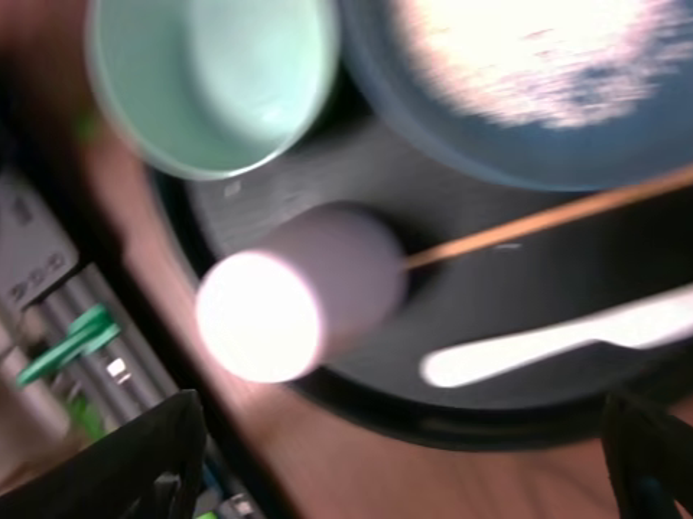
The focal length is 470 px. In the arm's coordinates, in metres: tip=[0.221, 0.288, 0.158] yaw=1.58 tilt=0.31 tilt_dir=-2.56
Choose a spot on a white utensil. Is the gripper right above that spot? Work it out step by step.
White utensil: pixel (660, 319)
Spot straight below the gripper: (457, 272)
Error right in the picture ≈ 0.105 m
Error up in the picture ≈ -0.019 m
Picture right, in the arm's axes = (cos(yaw), sin(yaw)) = (cos(1.58), sin(1.58)) = (-0.009, 1.000)
Picture up, in the arm's axes = (-sin(yaw), cos(yaw)) = (-1.000, -0.009)
Move = error right * picture right + error up * picture up = 0.105 * (-0.009, 1.000) + (-0.019) * (-1.000, -0.009) = (0.018, 0.105) m
New position = tip + move = (0.221, 0.288) + (0.018, 0.105) = (0.239, 0.393) m
Length of the move = sqrt(0.018^2 + 0.105^2) = 0.107 m
Lined up (within 0.02 m)? 0.107 >= 0.02, so no
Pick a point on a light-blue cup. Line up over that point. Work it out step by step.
Light-blue cup: pixel (214, 69)
Spot straight below the gripper: (457, 272)
Error right in the picture ≈ -0.136 m
Error up in the picture ≈ 0.109 m
Picture right, in the arm's axes = (cos(yaw), sin(yaw)) = (cos(1.58), sin(1.58)) = (-0.009, 1.000)
Picture up, in the arm's axes = (-sin(yaw), cos(yaw)) = (-1.000, -0.009)
Move = error right * picture right + error up * picture up = -0.136 * (-0.009, 1.000) + 0.109 * (-1.000, -0.009) = (-0.108, -0.137) m
New position = tip + move = (0.221, 0.288) + (-0.108, -0.137) = (0.113, 0.151) m
Length of the move = sqrt((-0.108)^2 + (-0.137)^2) = 0.174 m
Lined up before moving (within 0.02 m)? 0.174 >= 0.02, so no
